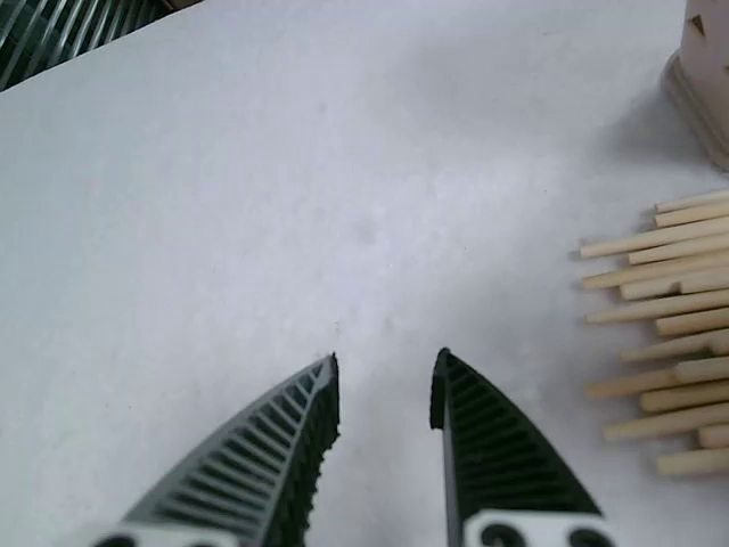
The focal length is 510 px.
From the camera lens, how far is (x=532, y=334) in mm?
173

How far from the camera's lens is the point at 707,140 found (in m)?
0.18

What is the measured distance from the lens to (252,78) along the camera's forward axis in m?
0.31

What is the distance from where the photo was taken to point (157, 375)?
8.73 inches

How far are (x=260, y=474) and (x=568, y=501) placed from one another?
5.1cm

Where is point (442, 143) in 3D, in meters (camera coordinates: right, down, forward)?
(0.035, -0.059, 0.231)

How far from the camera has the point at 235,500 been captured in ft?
0.27

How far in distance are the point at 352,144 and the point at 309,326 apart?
97 mm

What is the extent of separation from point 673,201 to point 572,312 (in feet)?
0.17

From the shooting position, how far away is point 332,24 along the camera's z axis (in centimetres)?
31.1

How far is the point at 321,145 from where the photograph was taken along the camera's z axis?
0.26m

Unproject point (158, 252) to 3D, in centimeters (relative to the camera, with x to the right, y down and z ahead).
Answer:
(-10.5, -1.1, 26.2)

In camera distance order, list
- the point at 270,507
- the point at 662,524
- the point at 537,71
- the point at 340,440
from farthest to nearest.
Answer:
the point at 537,71
the point at 340,440
the point at 662,524
the point at 270,507

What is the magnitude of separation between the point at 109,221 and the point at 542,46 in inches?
9.59

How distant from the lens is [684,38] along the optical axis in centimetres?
18.8

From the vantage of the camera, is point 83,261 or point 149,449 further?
point 83,261

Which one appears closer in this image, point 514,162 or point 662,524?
point 662,524

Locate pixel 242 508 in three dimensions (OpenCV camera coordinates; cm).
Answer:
(-2.0, 3.7, 8.2)

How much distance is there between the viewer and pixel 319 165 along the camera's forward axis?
0.829ft

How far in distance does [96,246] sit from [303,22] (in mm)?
184

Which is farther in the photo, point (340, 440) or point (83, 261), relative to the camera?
point (83, 261)

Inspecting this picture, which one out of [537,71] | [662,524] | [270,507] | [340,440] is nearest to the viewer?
[270,507]

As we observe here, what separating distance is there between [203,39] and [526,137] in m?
0.25
